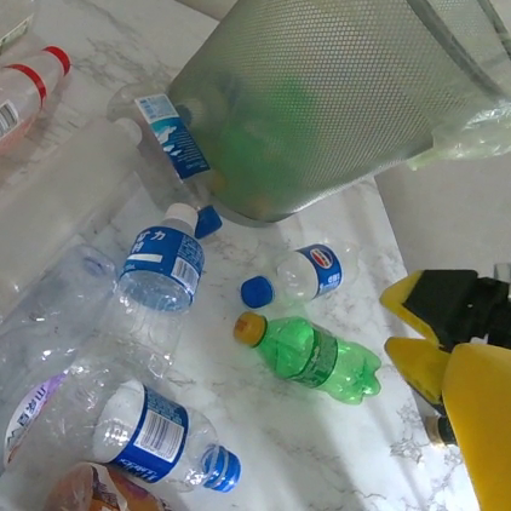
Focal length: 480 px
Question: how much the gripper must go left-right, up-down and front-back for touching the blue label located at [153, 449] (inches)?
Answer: I can touch the blue label located at [153, 449] with my fingertips by moving 1.4 inches to the left, 8.5 inches down and 5.0 inches forward.

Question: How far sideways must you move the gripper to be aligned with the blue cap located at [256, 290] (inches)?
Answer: The side offset from the fingertips to the blue cap located at [256, 290] works out to 1.9 inches to the right.

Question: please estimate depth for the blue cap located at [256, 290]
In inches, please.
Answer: The range from the camera to the blue cap located at [256, 290] is 18.7 inches.

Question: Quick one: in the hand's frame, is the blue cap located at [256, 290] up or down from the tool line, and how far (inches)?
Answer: The gripper's vertical error to the blue cap located at [256, 290], expressed in its own frame, is 8.8 inches down.

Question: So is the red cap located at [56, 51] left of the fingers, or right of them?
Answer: Compared with the jaws, the red cap located at [56, 51] is off to the left.

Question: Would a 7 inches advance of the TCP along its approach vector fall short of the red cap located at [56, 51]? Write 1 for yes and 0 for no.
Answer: 1

